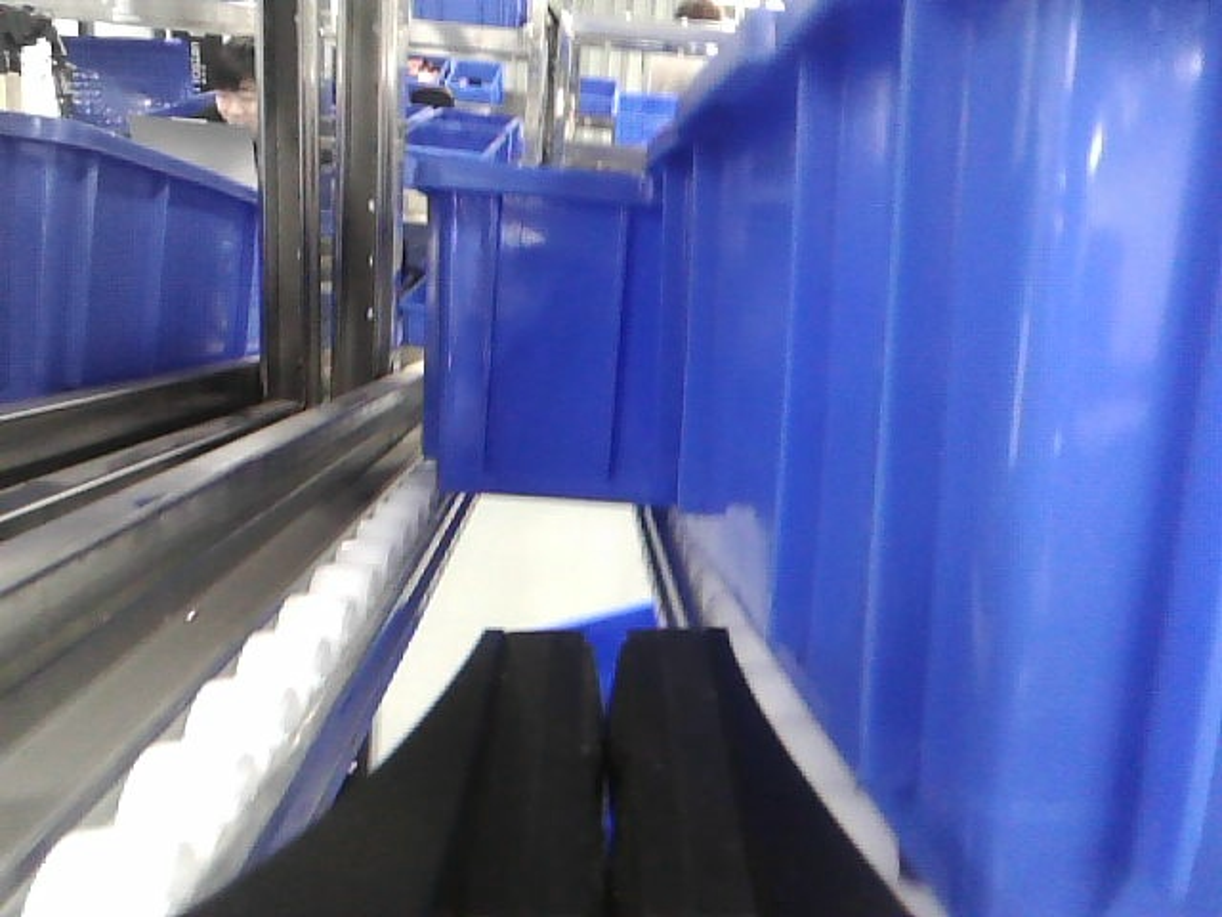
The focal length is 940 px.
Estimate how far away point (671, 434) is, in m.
0.487
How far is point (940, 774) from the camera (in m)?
0.192
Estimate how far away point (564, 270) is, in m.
0.501
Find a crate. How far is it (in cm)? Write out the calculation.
Position in the image: (545, 323)
Endpoints: (542, 169), (552, 495)
Span in the image = √((552 - 542)² + (495 - 169)²) = 326 px
True span ≈ 17.4 cm
Distance from the camera = focal length · true span / span in the image = 940 · 17.4 / 326 = 50.2 cm
